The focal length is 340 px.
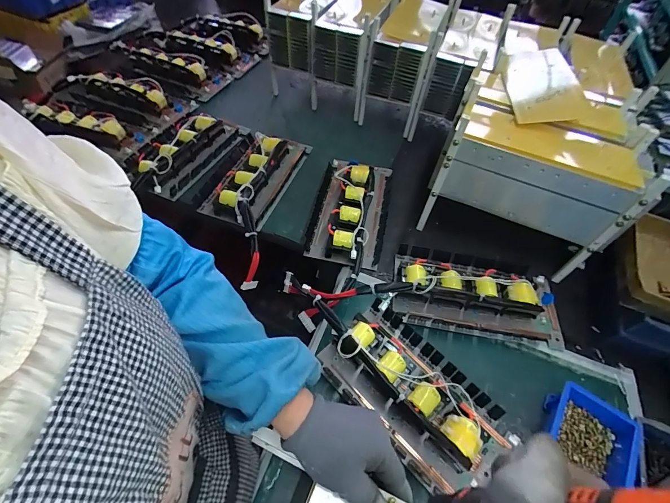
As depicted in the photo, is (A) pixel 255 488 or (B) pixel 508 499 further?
(A) pixel 255 488

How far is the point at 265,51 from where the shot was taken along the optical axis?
109.4cm

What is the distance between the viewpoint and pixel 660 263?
0.564 metres

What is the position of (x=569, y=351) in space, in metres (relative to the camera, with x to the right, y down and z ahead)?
(0.397, 0.169, 0.571)

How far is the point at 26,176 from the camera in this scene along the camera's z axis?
181 mm

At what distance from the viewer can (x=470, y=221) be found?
2.162ft

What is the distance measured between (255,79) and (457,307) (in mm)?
838

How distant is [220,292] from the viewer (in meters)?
0.324

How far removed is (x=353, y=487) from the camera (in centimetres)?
28.4

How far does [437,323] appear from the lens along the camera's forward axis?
56.4 cm

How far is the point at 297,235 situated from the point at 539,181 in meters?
0.433

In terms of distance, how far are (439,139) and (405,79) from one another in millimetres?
169

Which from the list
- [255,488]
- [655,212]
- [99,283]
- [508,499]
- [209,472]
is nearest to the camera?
[508,499]

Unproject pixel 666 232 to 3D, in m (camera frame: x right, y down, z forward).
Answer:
(0.575, -0.034, 0.585)

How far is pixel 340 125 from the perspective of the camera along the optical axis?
1089mm

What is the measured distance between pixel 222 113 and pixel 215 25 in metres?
0.498

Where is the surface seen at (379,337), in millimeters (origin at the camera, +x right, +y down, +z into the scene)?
(67, 129, 507)

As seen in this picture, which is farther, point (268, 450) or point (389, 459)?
point (268, 450)

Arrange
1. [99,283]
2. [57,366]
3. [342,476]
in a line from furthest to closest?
[342,476] > [99,283] > [57,366]

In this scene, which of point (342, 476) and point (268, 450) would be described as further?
point (268, 450)

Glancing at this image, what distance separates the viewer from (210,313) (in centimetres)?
30.6

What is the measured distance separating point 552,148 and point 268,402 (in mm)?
624

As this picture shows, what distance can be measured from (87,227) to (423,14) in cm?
110.8
